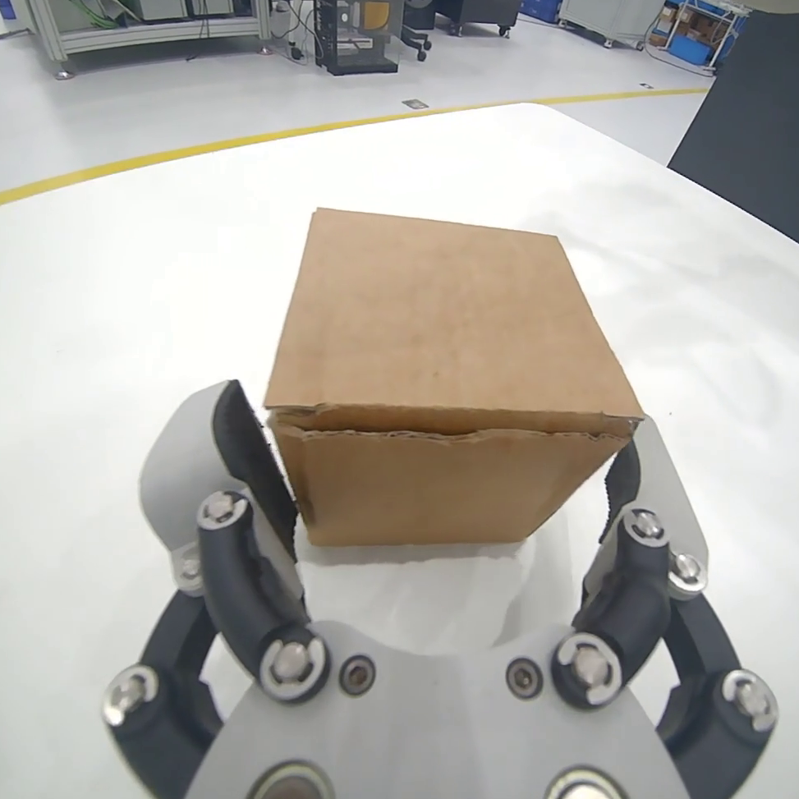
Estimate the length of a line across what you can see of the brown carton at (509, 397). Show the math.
Actual span ~ 8.4 cm
Edge pixels: (272, 371), (643, 412)
Span in pixels = sqrt((643 - 272)**2 + (412 - 371)**2) = 373 px
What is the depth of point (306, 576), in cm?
13.6
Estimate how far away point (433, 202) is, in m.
0.296
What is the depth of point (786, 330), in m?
0.273
